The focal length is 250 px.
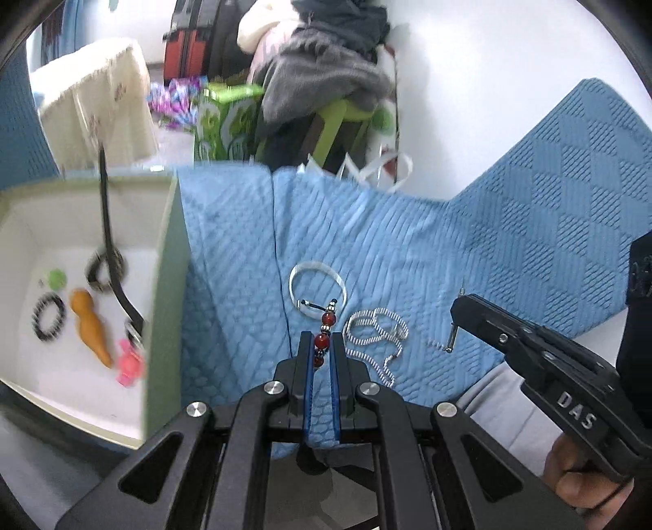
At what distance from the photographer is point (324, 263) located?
11.69 inches

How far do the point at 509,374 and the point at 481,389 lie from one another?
0.05 m

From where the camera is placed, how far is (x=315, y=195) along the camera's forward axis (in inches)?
13.35

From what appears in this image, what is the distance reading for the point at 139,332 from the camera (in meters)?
0.18

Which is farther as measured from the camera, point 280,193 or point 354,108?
point 354,108

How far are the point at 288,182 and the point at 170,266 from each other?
228mm

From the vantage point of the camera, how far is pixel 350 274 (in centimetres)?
29.9

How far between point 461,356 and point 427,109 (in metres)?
0.69

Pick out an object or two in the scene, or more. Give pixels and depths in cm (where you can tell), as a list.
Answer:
- black strap (108, 245): 14.6 cm
- silver bead chain (379, 332)
- open green box (163, 310): 13.2 cm
- red-bead cord bracelet (325, 326)
- silver bangle (317, 283)
- black bead ring (49, 314)

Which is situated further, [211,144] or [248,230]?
[211,144]

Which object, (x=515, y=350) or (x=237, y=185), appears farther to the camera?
(x=237, y=185)

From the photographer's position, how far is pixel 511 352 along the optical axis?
85 mm

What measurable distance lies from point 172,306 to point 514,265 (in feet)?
1.60

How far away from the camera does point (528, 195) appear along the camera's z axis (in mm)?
312

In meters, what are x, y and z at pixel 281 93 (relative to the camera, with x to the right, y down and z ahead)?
(-0.105, -0.479, 0.538)

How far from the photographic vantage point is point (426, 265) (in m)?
0.38

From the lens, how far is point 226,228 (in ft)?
0.89

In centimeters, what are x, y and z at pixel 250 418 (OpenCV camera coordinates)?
(-2.1, 4.4, 6.5)
